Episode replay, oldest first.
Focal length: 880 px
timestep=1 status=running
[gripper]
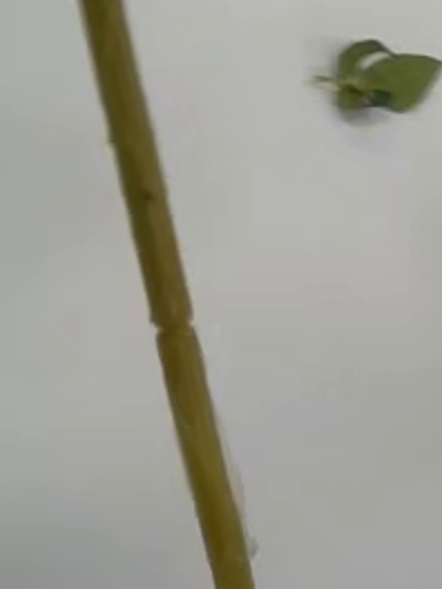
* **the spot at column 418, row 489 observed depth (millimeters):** 538
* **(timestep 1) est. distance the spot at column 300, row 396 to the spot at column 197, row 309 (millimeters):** 80
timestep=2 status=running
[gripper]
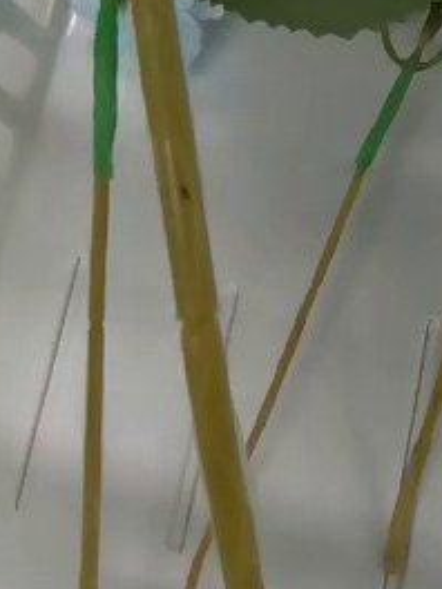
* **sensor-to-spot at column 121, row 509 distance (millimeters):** 259
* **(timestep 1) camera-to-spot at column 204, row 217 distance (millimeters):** 525
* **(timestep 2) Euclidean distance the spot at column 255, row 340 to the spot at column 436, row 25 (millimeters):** 108
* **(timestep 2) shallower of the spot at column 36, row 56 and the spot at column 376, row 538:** spot at column 376, row 538
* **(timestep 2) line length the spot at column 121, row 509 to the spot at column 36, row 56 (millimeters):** 143
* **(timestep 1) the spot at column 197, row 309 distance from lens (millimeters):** 500
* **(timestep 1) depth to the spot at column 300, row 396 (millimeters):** 516
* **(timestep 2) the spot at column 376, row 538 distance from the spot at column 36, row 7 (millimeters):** 189
